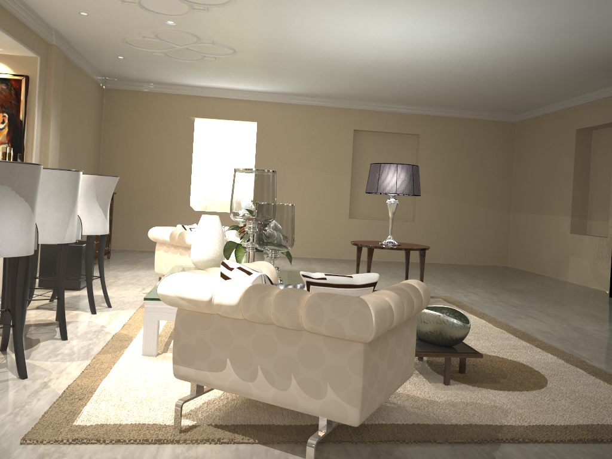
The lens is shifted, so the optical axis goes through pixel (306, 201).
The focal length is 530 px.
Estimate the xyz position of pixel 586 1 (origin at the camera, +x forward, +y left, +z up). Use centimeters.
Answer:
(376, -199, 142)

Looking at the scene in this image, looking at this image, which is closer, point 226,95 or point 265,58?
point 265,58

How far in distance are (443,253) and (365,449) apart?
6563 millimetres

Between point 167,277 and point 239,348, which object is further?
point 167,277

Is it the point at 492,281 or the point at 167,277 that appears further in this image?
the point at 492,281

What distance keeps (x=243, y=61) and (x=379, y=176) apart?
248 cm

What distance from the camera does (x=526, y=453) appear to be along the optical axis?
1853mm

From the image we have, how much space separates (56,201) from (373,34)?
3.12 meters

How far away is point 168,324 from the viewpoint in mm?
3336

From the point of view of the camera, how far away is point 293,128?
780 cm

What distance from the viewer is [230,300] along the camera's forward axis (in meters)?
1.78

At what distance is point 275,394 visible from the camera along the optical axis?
1.75m

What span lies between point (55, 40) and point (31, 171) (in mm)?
3609

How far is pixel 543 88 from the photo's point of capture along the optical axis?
641 cm

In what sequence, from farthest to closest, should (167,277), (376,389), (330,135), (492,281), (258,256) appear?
1. (330,135)
2. (492,281)
3. (258,256)
4. (167,277)
5. (376,389)

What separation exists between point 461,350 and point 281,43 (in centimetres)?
365

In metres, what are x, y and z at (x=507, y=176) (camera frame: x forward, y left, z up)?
(8.22, -3.12, 0.38)

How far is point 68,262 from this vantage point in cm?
430

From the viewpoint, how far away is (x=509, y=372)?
2731mm

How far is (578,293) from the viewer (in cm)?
574

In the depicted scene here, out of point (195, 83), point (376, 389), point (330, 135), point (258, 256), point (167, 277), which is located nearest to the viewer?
point (376, 389)

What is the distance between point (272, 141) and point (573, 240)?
4.25 m

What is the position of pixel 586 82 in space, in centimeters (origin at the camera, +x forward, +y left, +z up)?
(603, -320, 135)
